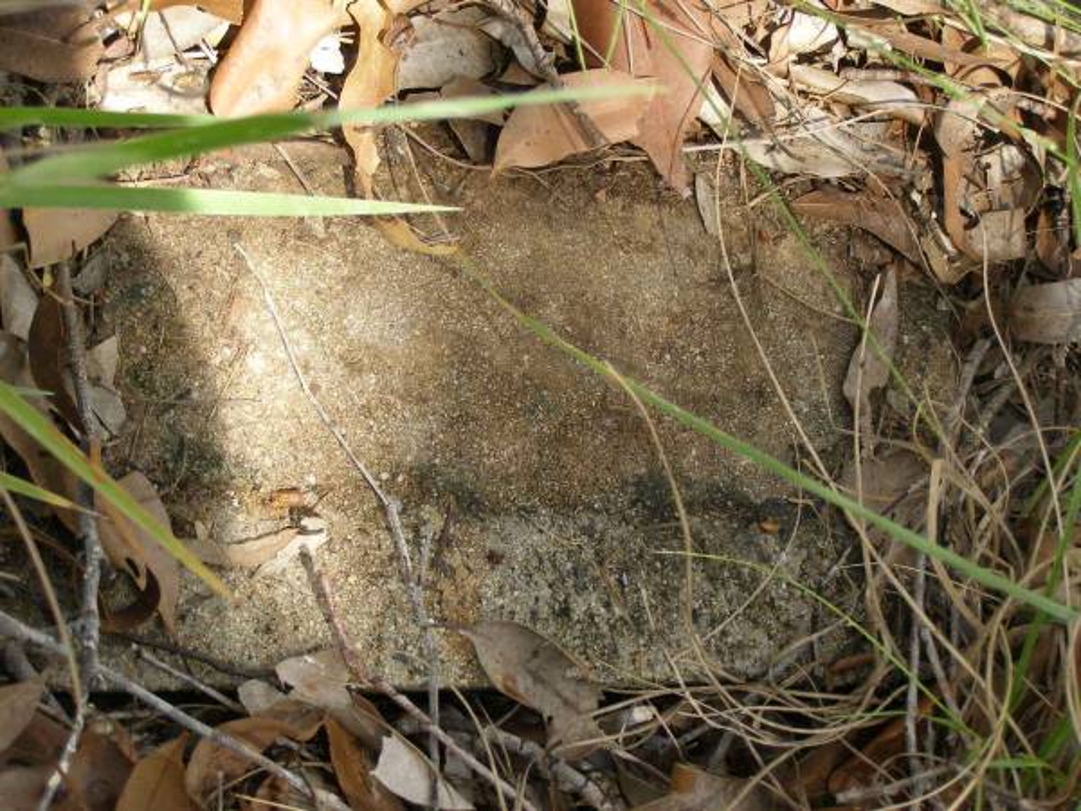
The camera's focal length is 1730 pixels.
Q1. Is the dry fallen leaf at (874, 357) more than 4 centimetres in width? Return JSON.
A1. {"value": false}

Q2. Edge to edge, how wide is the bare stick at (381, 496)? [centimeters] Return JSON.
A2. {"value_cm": 0.7}

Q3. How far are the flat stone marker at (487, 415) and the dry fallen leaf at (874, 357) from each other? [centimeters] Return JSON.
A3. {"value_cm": 20.0}

